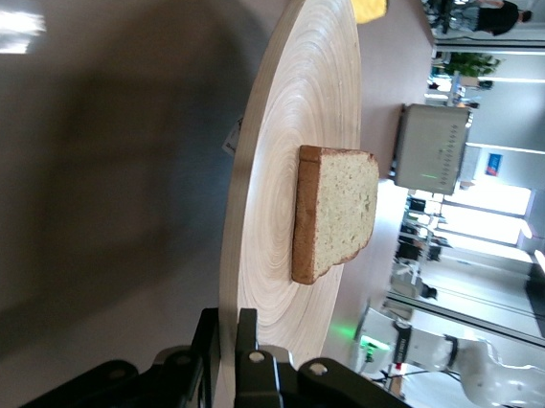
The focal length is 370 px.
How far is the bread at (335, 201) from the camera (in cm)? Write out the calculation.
True span ≈ 9.3 cm
Endpoints: (331, 265), (339, 149)
Span in the image = √((339 - 331)² + (265 - 149)²) = 116 px
Distance = focal length · true span / span in the image = 370 · 9.3 / 116 = 29.7 cm
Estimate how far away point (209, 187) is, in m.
0.275
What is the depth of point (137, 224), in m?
0.217
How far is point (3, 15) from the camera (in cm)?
13.5
